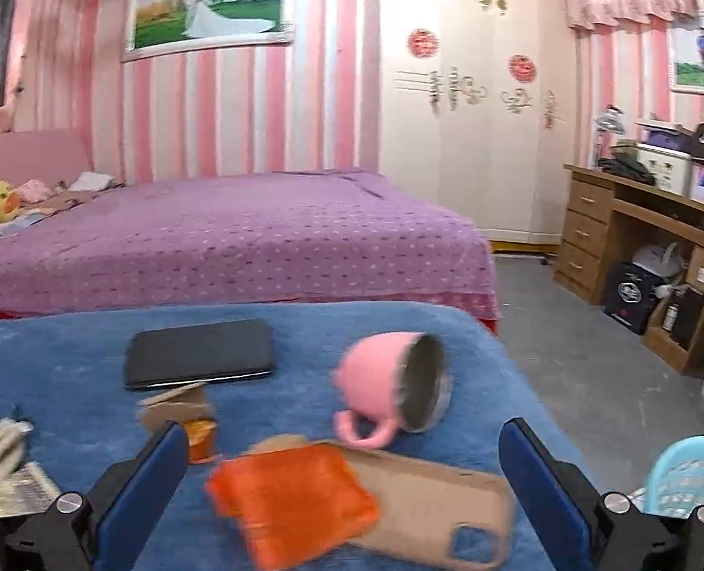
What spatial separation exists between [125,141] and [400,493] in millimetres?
3129

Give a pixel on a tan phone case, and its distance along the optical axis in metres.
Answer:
[441, 511], 0.208 metres

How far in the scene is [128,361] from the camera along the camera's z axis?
32.4cm

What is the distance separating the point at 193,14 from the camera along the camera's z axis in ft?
7.06

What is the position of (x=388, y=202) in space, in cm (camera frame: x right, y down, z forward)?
(12.8, -28.9, 130.1)

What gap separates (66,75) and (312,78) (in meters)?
1.99

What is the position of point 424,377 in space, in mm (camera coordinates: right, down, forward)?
(62, 78, 314)

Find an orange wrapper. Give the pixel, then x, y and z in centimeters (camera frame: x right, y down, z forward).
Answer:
(293, 502), at (-3.2, 11.9, 18.2)

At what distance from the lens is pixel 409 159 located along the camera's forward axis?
2299 millimetres

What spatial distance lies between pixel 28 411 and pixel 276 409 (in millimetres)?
255

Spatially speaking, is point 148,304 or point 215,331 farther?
point 148,304

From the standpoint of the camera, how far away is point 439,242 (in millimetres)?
1014

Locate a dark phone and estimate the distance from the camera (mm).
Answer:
(199,353), 347 mm

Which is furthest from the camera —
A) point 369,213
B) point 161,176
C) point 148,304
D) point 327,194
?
point 161,176

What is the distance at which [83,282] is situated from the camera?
868mm

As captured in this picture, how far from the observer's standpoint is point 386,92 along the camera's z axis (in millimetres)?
2117

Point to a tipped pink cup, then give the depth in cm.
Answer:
[391,385], 25.3 cm

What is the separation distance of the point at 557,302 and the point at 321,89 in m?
2.19

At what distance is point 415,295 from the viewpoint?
41.21 inches

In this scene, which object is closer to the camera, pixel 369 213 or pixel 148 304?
pixel 148 304

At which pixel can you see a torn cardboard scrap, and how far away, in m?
(176, 407), 0.245 m

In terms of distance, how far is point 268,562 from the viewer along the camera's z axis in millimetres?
155
